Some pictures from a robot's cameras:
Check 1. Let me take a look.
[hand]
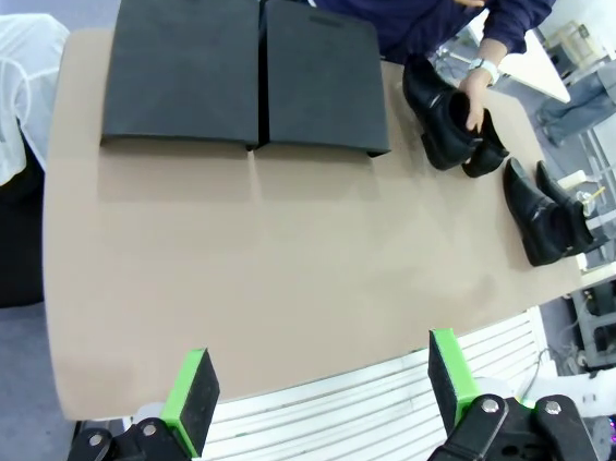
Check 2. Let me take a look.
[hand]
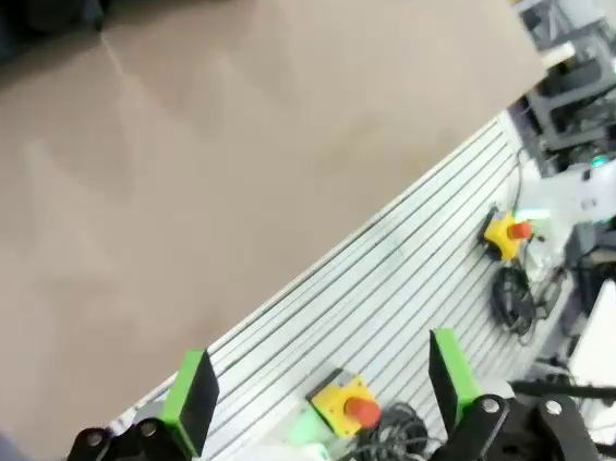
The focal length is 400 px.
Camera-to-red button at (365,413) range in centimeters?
49.9 centimeters
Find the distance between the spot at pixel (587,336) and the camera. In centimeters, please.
84.7 centimeters
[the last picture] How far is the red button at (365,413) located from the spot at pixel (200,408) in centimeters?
44.2 centimeters
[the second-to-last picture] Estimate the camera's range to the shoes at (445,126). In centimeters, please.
66.9 centimeters
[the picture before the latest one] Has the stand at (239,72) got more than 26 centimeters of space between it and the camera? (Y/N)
Y
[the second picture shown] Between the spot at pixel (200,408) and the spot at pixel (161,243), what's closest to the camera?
the spot at pixel (200,408)
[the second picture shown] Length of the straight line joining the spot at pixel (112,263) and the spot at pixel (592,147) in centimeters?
299.2 centimeters
